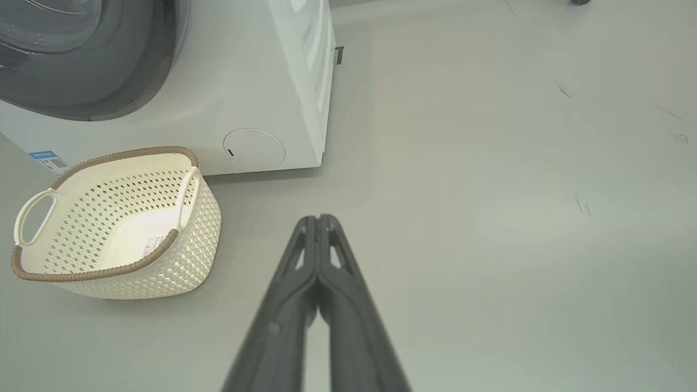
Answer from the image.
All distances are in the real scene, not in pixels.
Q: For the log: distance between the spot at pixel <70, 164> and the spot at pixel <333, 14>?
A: 77.1 cm
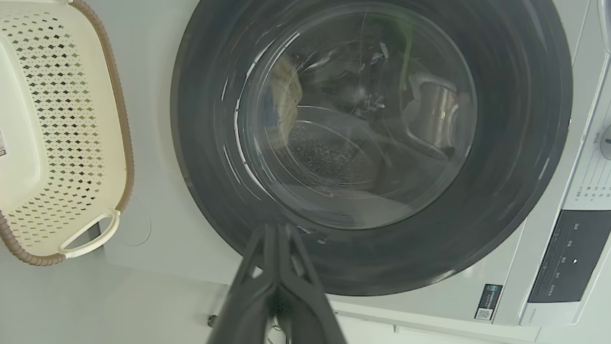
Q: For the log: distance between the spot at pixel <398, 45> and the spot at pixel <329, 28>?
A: 8.9 cm
